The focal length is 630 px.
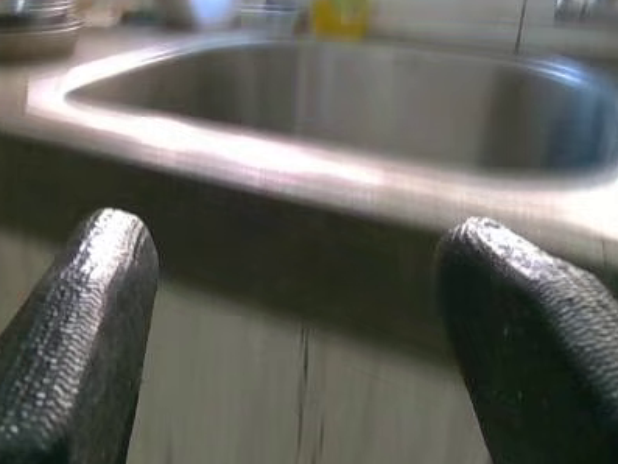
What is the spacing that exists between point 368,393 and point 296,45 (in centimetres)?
52.4

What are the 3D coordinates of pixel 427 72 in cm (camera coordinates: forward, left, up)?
(75.9, -13.8, 19.0)

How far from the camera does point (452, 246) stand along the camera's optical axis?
3.86 inches

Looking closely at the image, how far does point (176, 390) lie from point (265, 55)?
0.47 metres

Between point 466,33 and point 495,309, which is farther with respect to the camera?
point 466,33

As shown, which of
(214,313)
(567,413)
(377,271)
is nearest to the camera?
(567,413)

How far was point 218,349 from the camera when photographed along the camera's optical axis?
40.6cm

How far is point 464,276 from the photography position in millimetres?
94

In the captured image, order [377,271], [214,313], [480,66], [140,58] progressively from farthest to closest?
[480,66] → [140,58] → [214,313] → [377,271]

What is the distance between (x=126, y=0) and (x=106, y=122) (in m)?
0.64

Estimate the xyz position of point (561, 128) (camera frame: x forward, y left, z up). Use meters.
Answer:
(0.660, -0.251, 0.105)

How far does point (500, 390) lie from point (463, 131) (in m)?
0.71

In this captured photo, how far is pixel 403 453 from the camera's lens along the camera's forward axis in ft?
1.24

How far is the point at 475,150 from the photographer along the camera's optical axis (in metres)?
0.76

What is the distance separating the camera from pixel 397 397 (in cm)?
36.3

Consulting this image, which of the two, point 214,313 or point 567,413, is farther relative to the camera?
point 214,313

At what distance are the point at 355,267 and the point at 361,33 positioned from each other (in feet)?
1.79

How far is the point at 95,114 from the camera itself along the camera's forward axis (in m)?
0.42

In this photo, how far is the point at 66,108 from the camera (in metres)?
0.44

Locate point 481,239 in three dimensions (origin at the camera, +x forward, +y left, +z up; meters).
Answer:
(0.094, -0.024, -0.001)

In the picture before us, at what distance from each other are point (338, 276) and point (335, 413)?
0.10 m

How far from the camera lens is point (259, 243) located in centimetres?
34.3
